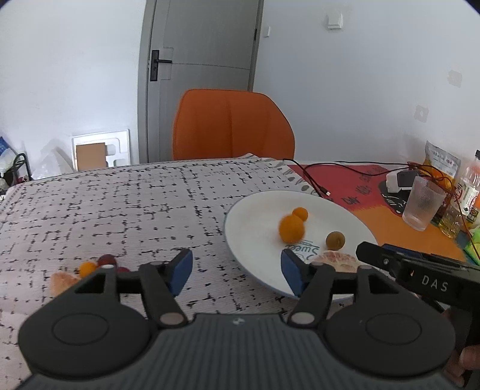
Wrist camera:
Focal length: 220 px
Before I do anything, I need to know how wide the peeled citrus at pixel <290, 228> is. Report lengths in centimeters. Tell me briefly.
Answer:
The physical width of the peeled citrus at pixel <290, 228> comes out to 3.3 centimeters.
